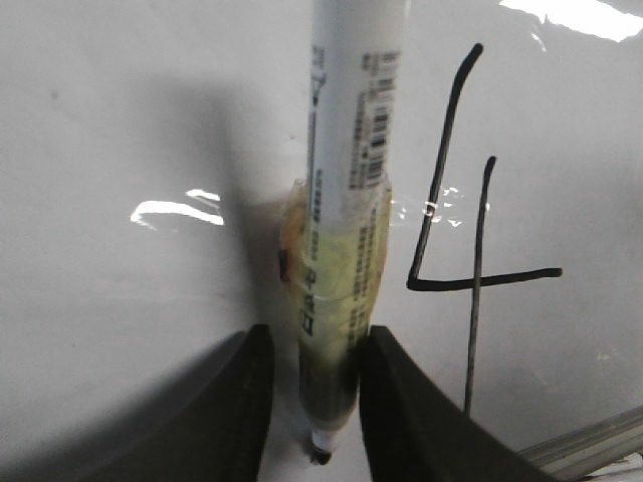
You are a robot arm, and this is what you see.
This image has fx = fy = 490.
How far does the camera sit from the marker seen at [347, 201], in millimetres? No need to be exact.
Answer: 88
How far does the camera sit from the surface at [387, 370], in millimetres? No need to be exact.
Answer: 92
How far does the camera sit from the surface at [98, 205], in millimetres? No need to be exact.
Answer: 97
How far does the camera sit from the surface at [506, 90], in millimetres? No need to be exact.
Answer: 155
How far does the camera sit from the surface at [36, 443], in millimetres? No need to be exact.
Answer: 98
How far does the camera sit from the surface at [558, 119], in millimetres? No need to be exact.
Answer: 171
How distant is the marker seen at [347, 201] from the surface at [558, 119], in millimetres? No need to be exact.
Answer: 117
